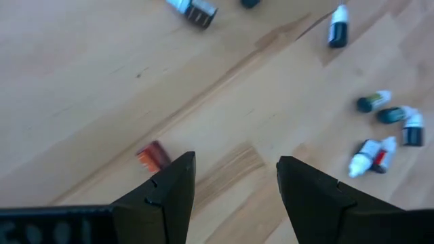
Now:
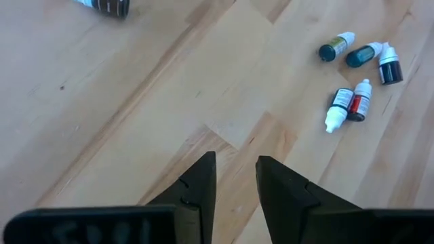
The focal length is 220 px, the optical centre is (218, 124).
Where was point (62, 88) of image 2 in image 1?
[138, 76]
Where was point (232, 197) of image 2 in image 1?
[257, 214]
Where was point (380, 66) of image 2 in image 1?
[405, 128]
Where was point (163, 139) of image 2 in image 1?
[212, 145]
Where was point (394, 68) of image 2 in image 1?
[418, 133]
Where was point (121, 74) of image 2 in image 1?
[190, 77]
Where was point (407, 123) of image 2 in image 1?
[418, 186]
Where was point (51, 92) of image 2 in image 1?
[129, 77]
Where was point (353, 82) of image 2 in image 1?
[381, 136]
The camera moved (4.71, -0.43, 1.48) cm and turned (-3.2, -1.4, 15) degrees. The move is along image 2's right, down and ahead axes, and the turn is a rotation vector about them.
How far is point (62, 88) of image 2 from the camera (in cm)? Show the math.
Same point in image 1: (138, 76)
Lens distortion: small
Corrected for the turn = (138, 76) rotated by (3.2, 1.4, -15) degrees = (132, 85)
Disparity in x = 132 − 62 = 70 px
Pixels from centre = 132 − 218 = -86 px
Depth = (focal length × move right − pixels from centre × move ahead) / disparity = (220 × 4.71 − (-86) × 1.48) / 70 = (1036.2 − (-127.28)) / 70 = 1163.48 / 70 = 16.6 cm
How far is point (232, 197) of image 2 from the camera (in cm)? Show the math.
Same point in image 1: (257, 214)
Lens distortion: small
Corrected for the turn = (257, 214) rotated by (3.2, 1.4, -15) degrees = (282, 187)
Disparity in x = 282 − 232 = 50 px
Pixels from centre = 282 − 218 = 64 px
Depth = (focal length × move right − pixels from centre × move ahead) / disparity = (220 × 4.71 − 64 × 1.48) / 50 = (1036.2 − 94.72) / 50 = 941.48 / 50 = 18.8 cm
